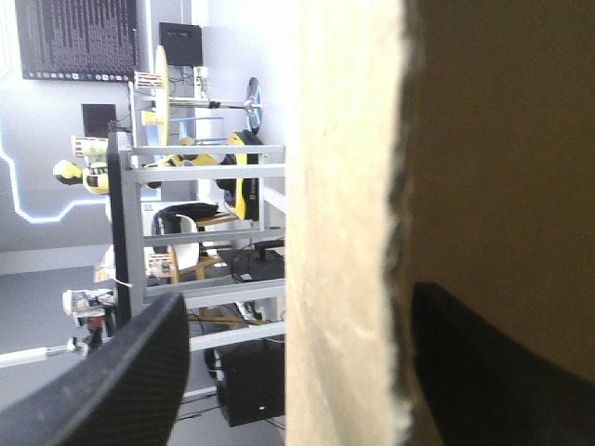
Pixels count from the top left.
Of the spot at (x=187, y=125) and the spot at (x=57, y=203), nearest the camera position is the spot at (x=187, y=125).
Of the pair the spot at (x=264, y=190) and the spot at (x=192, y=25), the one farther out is the spot at (x=192, y=25).
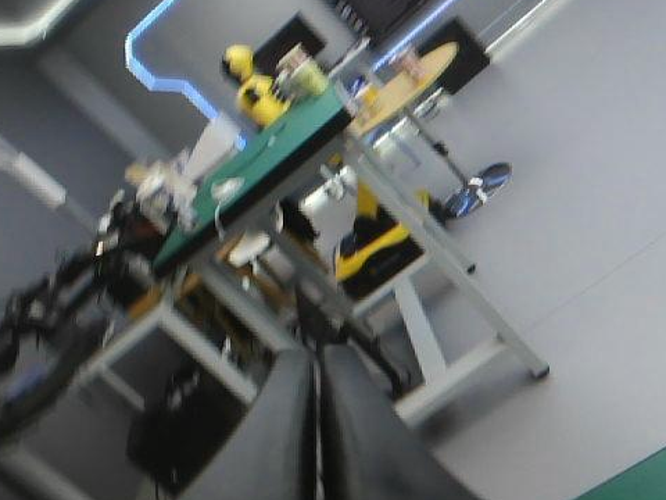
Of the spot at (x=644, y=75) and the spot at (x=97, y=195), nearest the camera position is the spot at (x=644, y=75).
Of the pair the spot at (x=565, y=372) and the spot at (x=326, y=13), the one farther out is the spot at (x=326, y=13).
